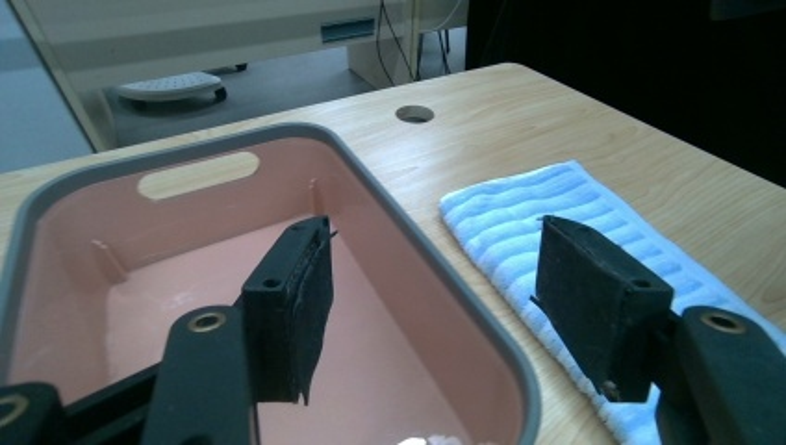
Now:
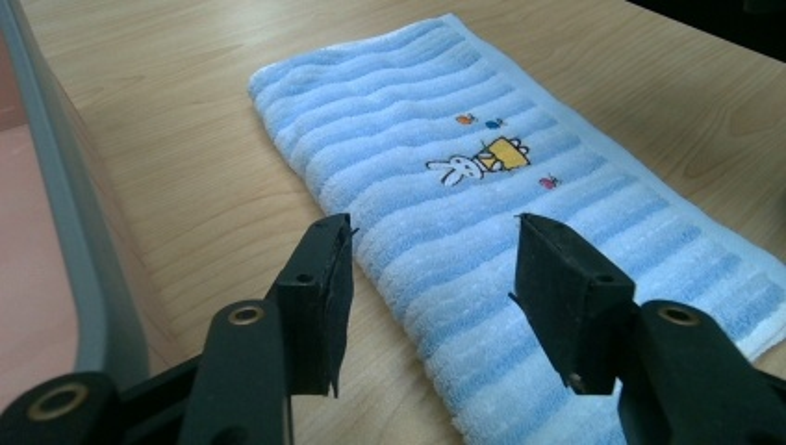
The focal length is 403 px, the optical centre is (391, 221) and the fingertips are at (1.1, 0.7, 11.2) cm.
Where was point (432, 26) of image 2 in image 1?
[562, 170]
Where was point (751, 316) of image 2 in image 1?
out of view
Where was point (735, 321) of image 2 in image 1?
out of view
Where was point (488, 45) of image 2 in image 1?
[601, 185]
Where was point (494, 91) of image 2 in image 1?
[612, 223]
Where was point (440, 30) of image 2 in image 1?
[568, 174]
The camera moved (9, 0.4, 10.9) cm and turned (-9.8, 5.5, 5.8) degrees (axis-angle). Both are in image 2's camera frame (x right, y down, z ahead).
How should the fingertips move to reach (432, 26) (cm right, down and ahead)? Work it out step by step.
Same point in image 1: (562, 170)
Lens distortion: small
Corrected for the turn = (562, 170) rotated by (9.8, -5.5, -5.8) degrees = (514, 85)
Disparity in x = 514 − 432 = 82 px
Pixels from centre = 514 − 391 = 123 px
Depth = (focal length × move right − pixels from centre × move ahead) ÷ disparity = (403 × 9 − 123 × 10.9) ÷ 82 = (3627 − 1340.7) ÷ 82 = 2286.3 ÷ 82 = 27.9 cm
Right of the camera = (x − centre x) × depth ÷ focal length = (432 − 391) × 27.9 ÷ 403 = 2.8 cm
Down from the camera = (y − centre y) × depth ÷ focal length = (26 − 221) × 27.9 ÷ 403 = -13.5 cm
Offset = (right, down, depth) − fingertips = (2.8, -13.5, 27.9) − (1.1, 0.7, 11.2) = (1.7, -14.2, 16.7) cm
Between the fingers? no
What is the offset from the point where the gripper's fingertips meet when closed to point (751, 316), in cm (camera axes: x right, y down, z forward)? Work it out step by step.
Same point in image 1: out of view, so can't triangulate
Depth by eye ≈ 15.6 cm
Right of the camera ≈ 14.1 cm
Down from the camera ≈ 3.7 cm
Offset = (right, down, depth) − fingertips = (14.1, 3.7, 15.6) − (1.1, 0.7, 11.2) = (13.0, 3.0, 4.4) cm
Between the fingers? no
